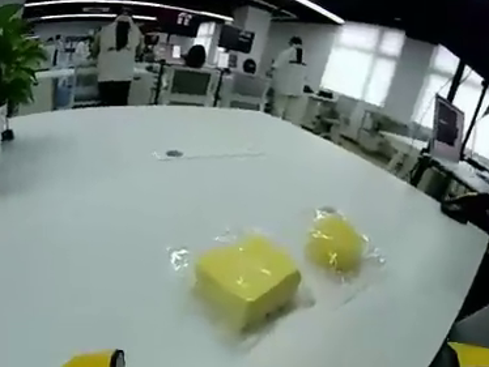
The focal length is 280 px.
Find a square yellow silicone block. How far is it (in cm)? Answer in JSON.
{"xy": [246, 278], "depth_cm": 24.9}
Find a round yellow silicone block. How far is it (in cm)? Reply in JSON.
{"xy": [336, 246], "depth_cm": 34.5}
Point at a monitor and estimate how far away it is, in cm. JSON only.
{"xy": [234, 39], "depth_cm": 313.6}
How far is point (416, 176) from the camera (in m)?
1.065
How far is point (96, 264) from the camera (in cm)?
25.1
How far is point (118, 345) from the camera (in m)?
0.186
